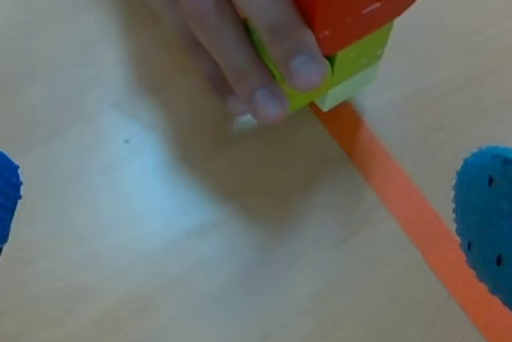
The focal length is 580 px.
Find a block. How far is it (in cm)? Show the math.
Pixel: (358, 82)
Edge pixels: (319, 106), (376, 72)
Size in pixels = sqrt((376 - 319)^2 + (106 - 72)^2) = 66 px
Actual size: about 3.2 cm
Distance from the camera = focal length * actual size / size in pixels = 580 * 3.2 / 66 = 28.1 cm
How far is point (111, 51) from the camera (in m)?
0.299
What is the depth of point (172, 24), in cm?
26.0
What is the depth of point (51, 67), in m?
0.293
